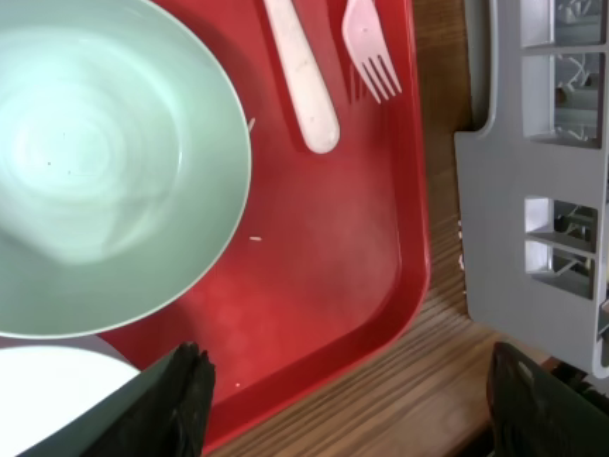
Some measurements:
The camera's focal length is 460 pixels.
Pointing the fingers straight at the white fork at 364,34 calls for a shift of 8 mm right and 46 mm up.
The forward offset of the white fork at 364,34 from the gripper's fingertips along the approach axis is 188 mm.
